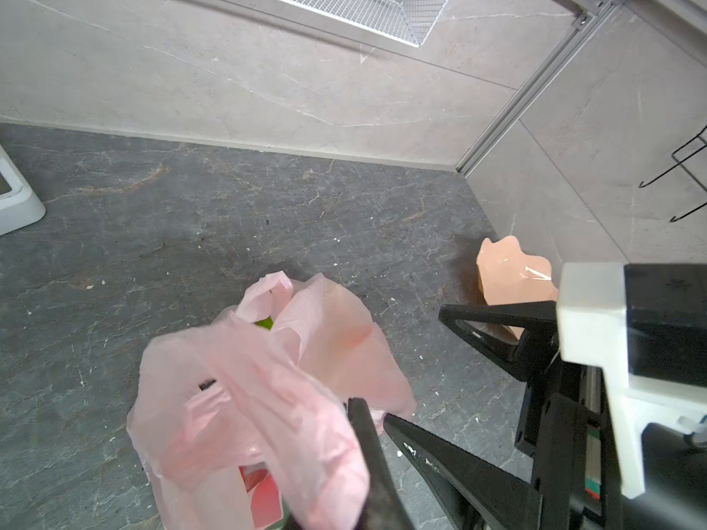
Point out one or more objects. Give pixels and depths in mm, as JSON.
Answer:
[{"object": "peach scalloped plate", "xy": [512, 275], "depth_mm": 699}]

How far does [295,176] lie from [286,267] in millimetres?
206

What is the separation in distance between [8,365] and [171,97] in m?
0.418

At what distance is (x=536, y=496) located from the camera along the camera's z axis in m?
0.128

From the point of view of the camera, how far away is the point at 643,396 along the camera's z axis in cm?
11.4

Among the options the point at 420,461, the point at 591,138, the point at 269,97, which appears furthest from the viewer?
the point at 591,138

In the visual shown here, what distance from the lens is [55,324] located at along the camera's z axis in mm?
347

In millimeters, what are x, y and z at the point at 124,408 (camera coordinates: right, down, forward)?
(-260, 151, 338)

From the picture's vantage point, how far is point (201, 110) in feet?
1.744

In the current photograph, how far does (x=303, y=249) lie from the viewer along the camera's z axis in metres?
0.533

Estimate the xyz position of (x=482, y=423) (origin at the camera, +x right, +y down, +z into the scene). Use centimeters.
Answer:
(21.5, 24.5, 50.8)

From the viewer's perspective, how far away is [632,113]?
58.3 cm

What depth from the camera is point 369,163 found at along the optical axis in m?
0.729

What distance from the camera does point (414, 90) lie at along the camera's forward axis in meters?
0.640

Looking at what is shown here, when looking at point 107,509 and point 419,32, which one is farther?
point 419,32

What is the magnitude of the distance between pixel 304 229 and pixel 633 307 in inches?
19.55

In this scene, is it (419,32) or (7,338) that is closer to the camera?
(7,338)

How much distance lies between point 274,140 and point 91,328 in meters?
0.447
